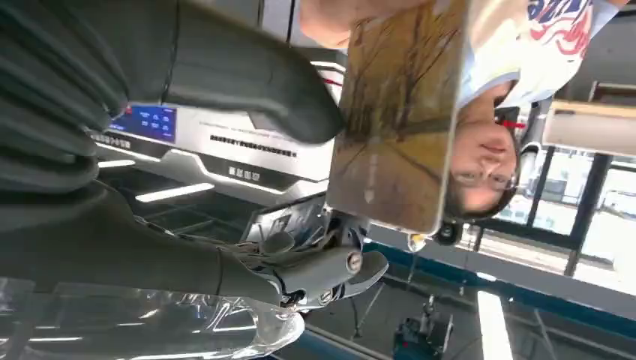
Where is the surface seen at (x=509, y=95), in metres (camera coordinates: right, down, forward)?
(0.427, -0.194, 0.720)

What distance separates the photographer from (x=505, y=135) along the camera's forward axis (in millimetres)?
674

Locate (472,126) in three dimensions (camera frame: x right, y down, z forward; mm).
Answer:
(329, -119, 688)

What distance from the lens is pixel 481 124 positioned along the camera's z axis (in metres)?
0.686

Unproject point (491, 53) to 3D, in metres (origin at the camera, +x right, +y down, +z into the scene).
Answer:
(0.329, -0.245, 0.611)

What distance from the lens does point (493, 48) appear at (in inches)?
23.80

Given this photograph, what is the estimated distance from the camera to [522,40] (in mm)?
608

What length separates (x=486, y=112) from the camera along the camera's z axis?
0.701 metres

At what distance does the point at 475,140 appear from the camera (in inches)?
26.65

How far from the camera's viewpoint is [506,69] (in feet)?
2.130

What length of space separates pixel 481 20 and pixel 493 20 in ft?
0.084

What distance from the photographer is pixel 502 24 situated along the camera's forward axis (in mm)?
575

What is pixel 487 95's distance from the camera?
70.7cm
